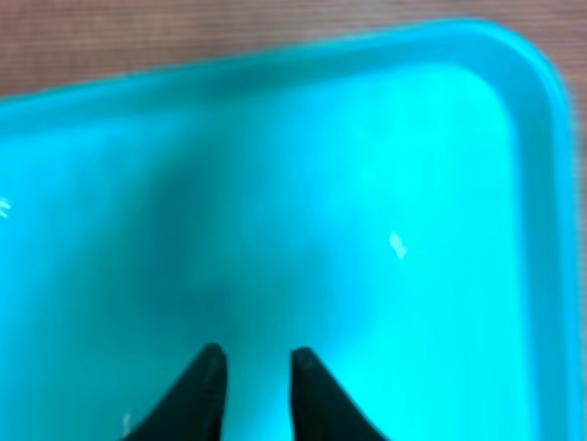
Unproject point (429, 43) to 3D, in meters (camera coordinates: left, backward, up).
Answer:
(-0.055, -0.166, 0.072)

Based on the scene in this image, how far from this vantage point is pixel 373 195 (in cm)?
18.1

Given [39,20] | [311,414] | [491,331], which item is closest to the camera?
[311,414]

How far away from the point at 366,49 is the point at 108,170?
0.122 meters

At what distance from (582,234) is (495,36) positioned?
0.331ft

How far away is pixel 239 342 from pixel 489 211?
0.427 feet

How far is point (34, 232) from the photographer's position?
173 millimetres

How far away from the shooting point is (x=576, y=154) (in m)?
0.190

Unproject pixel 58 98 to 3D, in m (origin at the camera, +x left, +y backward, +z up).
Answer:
(0.103, -0.164, 0.053)

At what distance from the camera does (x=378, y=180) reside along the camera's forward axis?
180mm

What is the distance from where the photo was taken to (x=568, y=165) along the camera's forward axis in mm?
175

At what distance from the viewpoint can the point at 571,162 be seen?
17.6 centimetres

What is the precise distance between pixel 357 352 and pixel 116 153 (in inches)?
5.72

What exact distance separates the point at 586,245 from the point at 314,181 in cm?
13.2

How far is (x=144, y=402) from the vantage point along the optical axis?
19.1 cm

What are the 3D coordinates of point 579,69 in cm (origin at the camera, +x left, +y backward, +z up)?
(-12.4, -18.4, 6.6)

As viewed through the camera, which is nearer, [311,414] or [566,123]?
[311,414]

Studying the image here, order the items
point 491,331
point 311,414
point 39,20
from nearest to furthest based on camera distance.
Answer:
point 311,414 → point 39,20 → point 491,331

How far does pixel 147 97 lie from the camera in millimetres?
167

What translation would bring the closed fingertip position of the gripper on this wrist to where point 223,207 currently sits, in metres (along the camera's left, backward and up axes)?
(0.023, -0.083, 0.040)

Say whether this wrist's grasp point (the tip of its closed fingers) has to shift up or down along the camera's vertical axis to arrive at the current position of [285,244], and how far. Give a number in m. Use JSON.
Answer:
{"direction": "up", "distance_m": 0.023}

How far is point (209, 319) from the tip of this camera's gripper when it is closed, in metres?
0.097

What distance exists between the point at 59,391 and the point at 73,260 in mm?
69

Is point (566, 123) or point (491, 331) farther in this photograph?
point (491, 331)

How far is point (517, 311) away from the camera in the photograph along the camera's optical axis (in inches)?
7.72

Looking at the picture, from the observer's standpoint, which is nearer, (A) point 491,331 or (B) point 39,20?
(B) point 39,20

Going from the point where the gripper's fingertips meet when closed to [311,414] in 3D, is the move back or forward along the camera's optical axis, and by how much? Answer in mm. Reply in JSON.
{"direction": "back", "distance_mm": 27}
